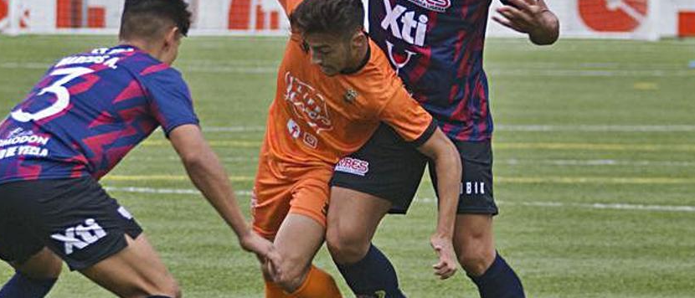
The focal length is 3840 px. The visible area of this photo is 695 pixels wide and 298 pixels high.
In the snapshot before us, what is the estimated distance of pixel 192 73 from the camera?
48.0m

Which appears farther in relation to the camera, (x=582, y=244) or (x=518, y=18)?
(x=582, y=244)

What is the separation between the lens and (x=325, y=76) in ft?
45.9

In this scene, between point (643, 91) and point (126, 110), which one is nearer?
point (126, 110)

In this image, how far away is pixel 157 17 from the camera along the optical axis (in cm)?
1262

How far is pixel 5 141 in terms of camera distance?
12.2 metres

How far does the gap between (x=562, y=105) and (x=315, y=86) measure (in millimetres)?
26097

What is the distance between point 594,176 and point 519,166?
4.78ft

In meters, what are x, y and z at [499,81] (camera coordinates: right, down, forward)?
(1.85, -0.82, 46.88)

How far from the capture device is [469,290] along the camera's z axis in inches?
719

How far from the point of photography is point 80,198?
39.3ft

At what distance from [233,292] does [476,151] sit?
3621 mm

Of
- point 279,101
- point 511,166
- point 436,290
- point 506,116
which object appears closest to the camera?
point 279,101

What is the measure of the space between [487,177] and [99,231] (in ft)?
8.79

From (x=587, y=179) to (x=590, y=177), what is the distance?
21cm

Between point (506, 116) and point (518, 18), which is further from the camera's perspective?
point (506, 116)

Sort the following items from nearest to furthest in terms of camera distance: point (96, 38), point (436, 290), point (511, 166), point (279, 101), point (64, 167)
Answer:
point (64, 167), point (279, 101), point (436, 290), point (511, 166), point (96, 38)

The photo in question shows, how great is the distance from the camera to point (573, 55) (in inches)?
2335

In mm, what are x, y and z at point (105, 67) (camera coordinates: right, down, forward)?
(-777, -263, 12357)

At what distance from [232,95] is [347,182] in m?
27.4

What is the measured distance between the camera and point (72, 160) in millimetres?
12108

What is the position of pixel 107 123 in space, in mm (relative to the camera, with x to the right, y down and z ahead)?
(-764, -81, 12233)

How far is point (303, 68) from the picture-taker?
46.7 feet
